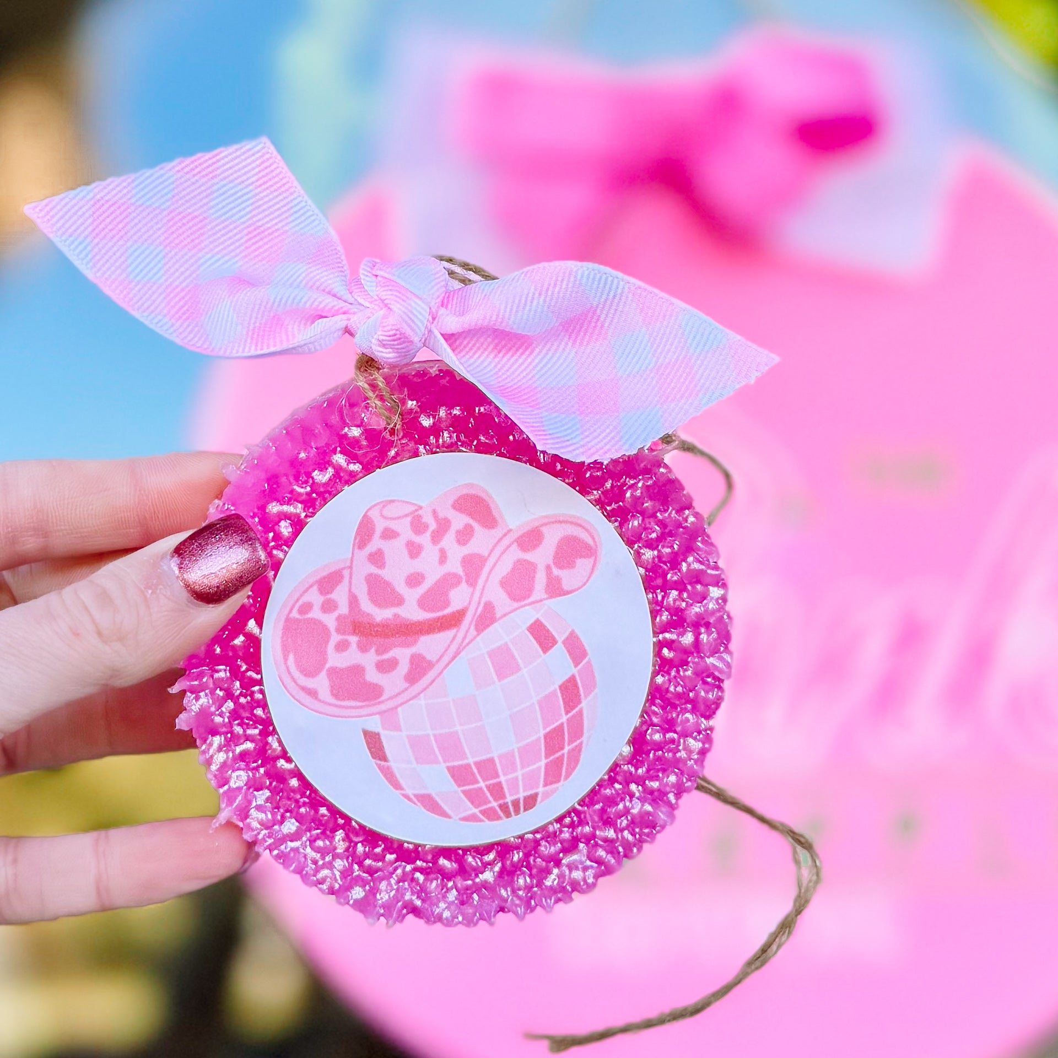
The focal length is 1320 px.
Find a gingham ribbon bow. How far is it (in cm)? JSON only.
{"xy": [302, 297], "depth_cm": 18.1}
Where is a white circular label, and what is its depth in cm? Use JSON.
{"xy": [455, 649], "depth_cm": 19.3}
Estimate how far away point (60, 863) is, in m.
0.226
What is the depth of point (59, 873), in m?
0.227
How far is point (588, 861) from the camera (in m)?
0.200
